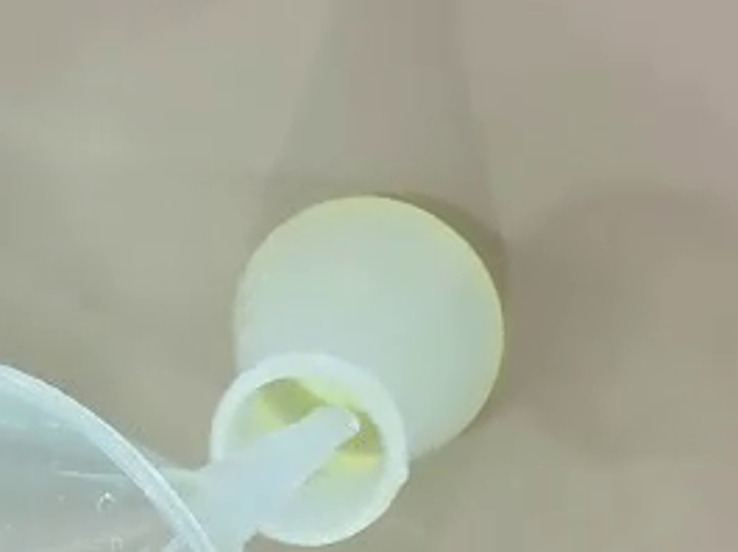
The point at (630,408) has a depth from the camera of 39.4 cm.
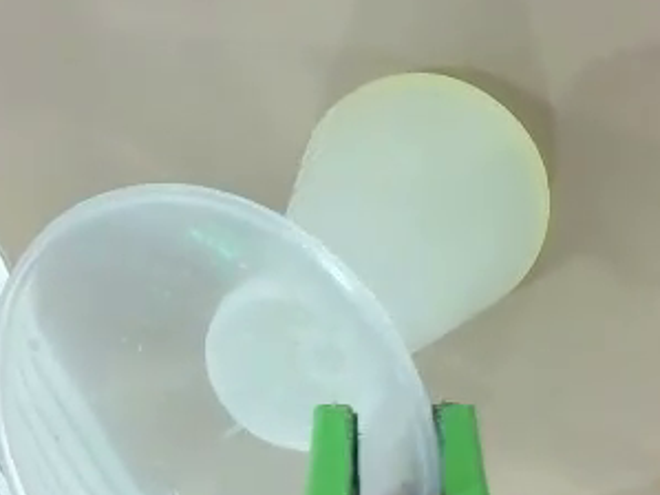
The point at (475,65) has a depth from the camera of 31.3 cm.
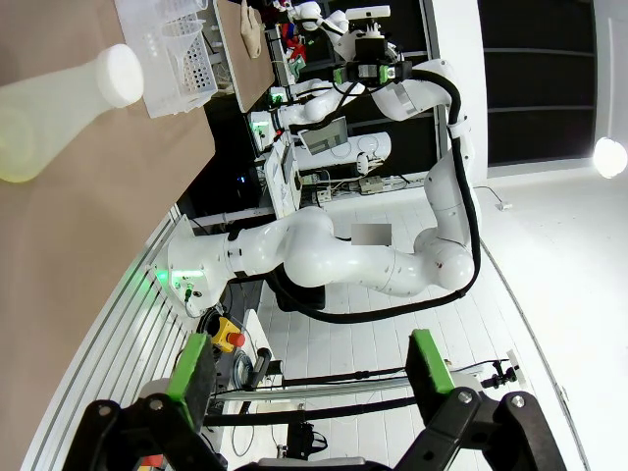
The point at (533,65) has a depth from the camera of 372.7 cm.
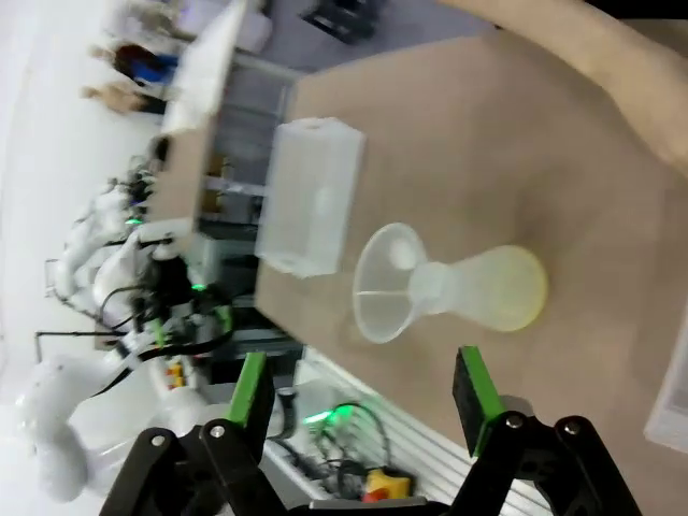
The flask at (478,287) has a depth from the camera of 36.6 cm.
